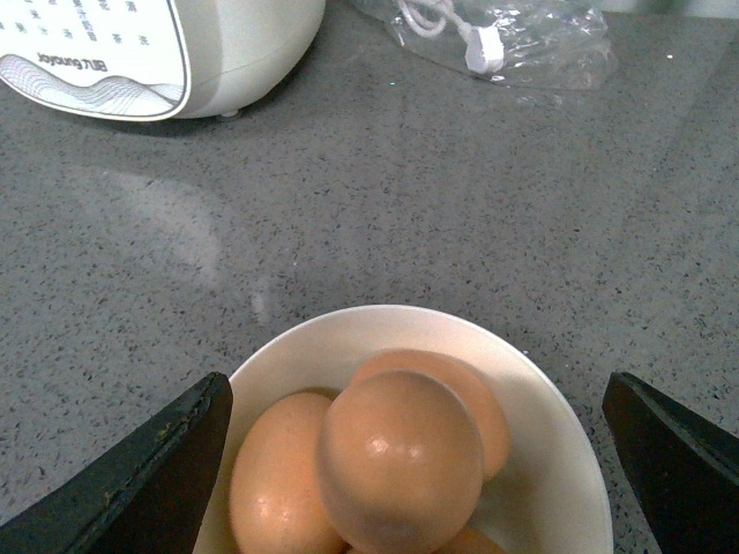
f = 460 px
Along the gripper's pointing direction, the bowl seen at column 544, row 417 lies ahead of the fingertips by 2.5 centimeters.
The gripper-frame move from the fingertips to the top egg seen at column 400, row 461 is 0.2 centimeters left, 0.8 centimeters down and 1.3 centimeters back.
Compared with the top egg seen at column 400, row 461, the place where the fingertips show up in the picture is higher.
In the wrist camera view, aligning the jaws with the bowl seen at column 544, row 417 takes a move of 4.5 centimeters right and 3.6 centimeters down.
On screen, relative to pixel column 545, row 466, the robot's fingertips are higher.
